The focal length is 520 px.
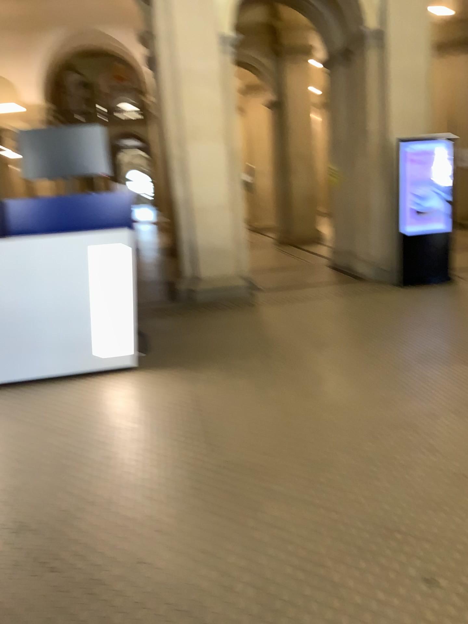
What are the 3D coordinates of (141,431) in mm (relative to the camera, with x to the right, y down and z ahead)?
(-571, 741, 3188)

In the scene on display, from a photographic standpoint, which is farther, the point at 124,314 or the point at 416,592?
the point at 124,314

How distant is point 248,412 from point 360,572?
1.50 meters

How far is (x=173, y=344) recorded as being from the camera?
489 centimetres

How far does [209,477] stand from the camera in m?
2.62

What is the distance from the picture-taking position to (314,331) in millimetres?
4953

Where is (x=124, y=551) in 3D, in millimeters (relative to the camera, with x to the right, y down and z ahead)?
(-452, 984, 2135)

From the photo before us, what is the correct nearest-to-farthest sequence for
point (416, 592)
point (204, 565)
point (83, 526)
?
point (416, 592) < point (204, 565) < point (83, 526)

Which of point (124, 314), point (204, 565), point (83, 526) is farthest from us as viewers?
point (124, 314)

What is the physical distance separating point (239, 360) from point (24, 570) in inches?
97.4

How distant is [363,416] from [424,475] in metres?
0.67

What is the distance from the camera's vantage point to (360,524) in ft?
7.13

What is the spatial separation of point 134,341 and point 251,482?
212 centimetres

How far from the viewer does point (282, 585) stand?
6.18ft

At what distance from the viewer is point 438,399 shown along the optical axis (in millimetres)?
3279

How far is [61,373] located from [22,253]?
3.30 feet

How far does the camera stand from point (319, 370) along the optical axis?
12.9 ft

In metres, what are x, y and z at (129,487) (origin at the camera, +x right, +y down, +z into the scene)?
(-0.52, 0.88, 2.59)

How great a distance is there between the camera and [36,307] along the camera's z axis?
13.4 ft

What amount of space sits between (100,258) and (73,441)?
5.08ft

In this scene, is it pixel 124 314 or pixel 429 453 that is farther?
pixel 124 314

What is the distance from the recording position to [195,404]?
3512 mm
